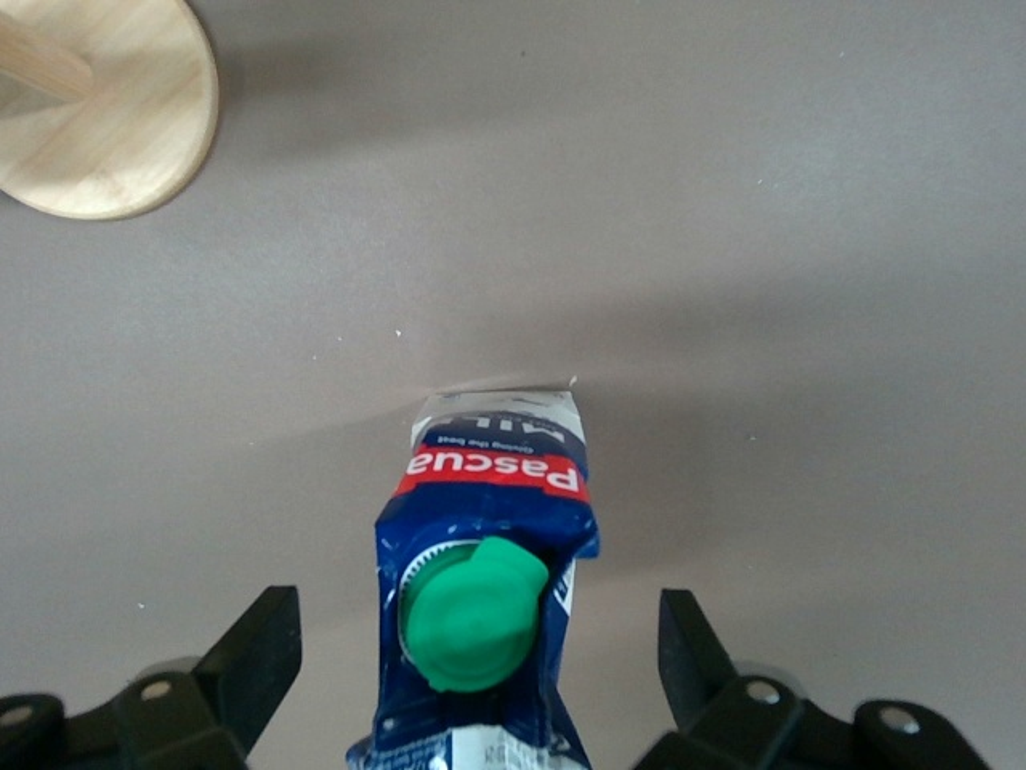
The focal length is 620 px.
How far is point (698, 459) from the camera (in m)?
0.338
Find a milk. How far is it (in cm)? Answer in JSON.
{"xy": [489, 562], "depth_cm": 14.0}
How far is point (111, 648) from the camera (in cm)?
34.6
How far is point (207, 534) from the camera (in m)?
0.336
